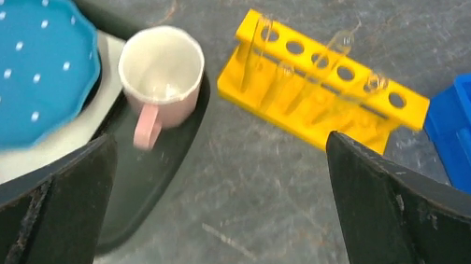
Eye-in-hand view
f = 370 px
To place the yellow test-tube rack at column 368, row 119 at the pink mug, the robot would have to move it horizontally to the left in the image.
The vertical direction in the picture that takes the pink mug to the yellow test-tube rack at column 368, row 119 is down.
